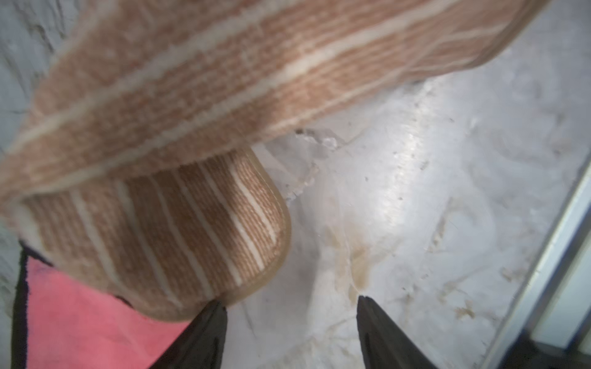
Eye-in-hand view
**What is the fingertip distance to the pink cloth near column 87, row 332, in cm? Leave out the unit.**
16.4

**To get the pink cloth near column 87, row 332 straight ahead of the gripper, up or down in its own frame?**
down

